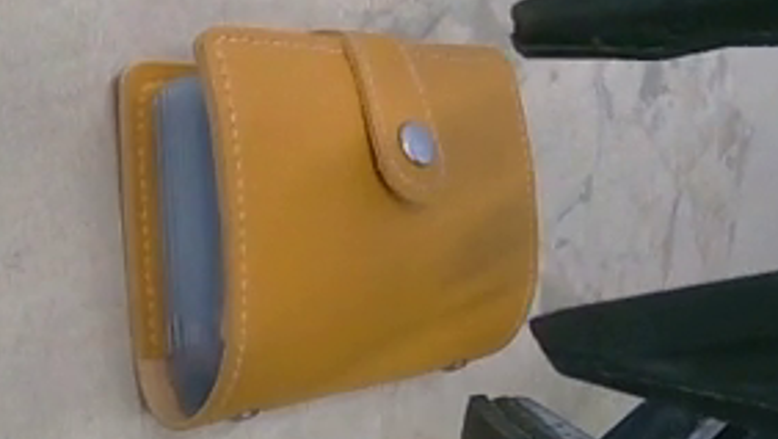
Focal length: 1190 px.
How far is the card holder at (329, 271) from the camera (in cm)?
24.1
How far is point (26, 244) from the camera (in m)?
0.219
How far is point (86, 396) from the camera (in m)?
0.226
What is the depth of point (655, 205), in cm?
39.4
